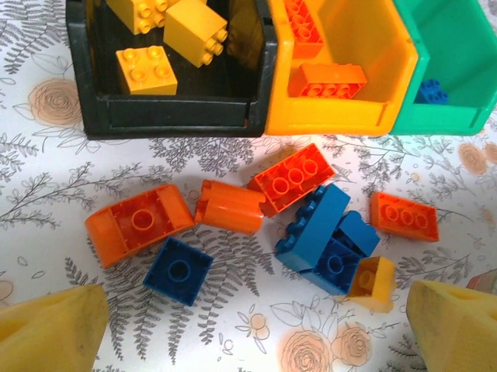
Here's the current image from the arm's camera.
Wiping the photo from its left edge toward its right edge, which gets reached sooner, the blue square brick at (178, 270) or the small yellow brick at (371, 280)? Answer in JSON.
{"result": "the blue square brick"}
If this photo were flipped horizontally, which side would the small yellow brick at (371, 280) be on, right or left? Answer in JSON.
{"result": "left"}
Approaching the blue square brick at (178, 270) to sweep it apart from the loose bricks at (293, 177): come at it from the right or left, in camera terms? Answer in JSON.
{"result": "right"}
